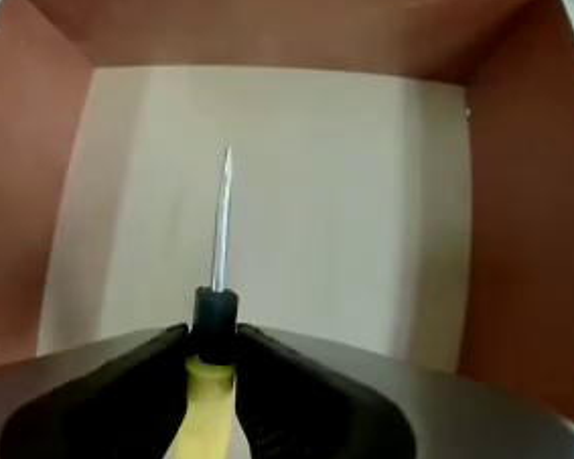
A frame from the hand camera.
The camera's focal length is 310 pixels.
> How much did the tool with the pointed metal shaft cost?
Can't tell from the photo.
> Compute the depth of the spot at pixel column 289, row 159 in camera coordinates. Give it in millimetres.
Approx. 184 mm
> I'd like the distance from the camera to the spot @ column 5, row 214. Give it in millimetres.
Approx. 128 mm
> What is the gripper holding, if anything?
It is holding a tool with a thin pointed metal shaft and a black and yellow handle.
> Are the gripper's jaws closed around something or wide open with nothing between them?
Closed around something.
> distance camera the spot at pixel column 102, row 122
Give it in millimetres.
Approx. 178 mm
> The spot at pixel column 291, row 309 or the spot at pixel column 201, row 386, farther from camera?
The spot at pixel column 291, row 309
